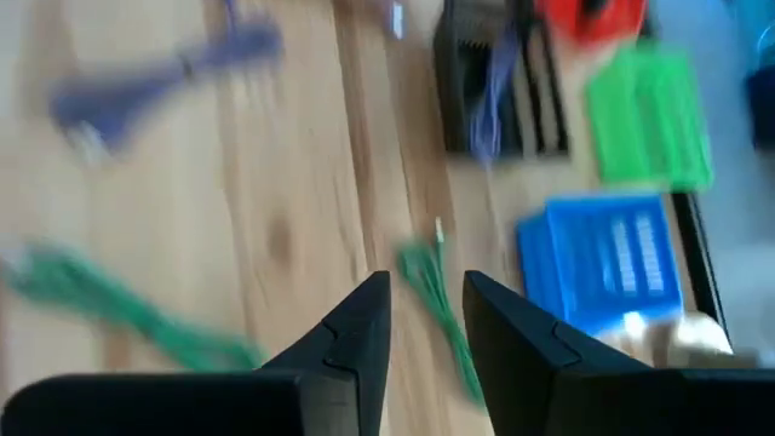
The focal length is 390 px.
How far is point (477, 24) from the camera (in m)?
0.354
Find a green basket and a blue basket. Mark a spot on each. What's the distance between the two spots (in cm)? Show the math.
Green basket: pixel (649, 135), depth ~ 46.4 cm
Blue basket: pixel (598, 259), depth ~ 41.7 cm
Difference across the image ~ 16.8 cm
Depth difference = 46.4 - 41.7 = 4.7 cm
Distance = sqrt(difference across the image**2 + depth difference**2) = sqrt(16.8**2 + 4.7**2) = 17.4 cm
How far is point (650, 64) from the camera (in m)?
0.454
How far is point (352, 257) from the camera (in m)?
0.311
